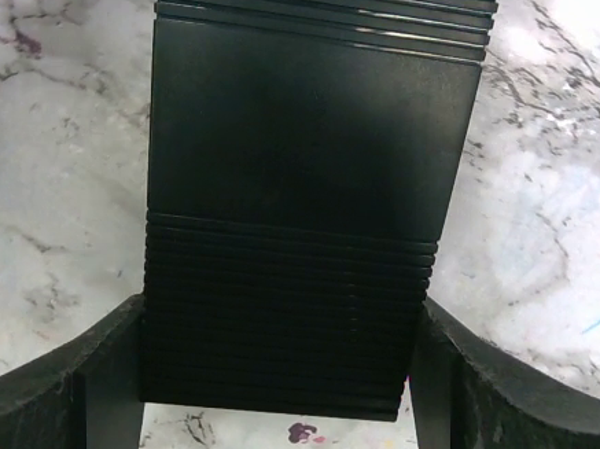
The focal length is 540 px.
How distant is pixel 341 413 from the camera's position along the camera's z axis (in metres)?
0.14

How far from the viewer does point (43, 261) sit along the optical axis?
0.16 m

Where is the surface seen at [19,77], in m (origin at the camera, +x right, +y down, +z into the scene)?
(-0.071, -0.037, 0.138)

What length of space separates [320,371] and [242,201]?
0.05m

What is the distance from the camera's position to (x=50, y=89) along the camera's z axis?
13.9 centimetres

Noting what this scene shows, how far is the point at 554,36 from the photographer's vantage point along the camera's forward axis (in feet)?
0.42

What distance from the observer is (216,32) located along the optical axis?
0.343 ft

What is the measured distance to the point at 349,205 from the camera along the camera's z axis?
0.384 ft

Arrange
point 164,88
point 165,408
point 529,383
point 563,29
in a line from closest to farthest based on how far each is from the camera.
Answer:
point 529,383
point 164,88
point 563,29
point 165,408

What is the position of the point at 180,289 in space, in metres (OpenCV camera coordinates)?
(-0.027, 0.015, 0.124)

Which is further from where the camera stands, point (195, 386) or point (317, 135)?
point (195, 386)

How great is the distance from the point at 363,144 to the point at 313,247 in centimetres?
2.5

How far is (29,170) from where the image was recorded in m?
0.15

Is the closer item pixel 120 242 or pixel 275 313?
pixel 275 313

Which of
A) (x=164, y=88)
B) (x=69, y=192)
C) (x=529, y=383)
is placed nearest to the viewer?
(x=529, y=383)

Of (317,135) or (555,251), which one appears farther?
(555,251)

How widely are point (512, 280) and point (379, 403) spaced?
0.172ft

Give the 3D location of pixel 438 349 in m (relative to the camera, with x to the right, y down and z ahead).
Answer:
(0.027, 0.025, 0.105)

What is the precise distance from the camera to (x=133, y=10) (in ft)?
0.43

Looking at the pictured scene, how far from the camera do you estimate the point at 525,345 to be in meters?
0.16

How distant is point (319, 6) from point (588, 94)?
7.5 cm

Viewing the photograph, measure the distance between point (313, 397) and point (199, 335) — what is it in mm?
33
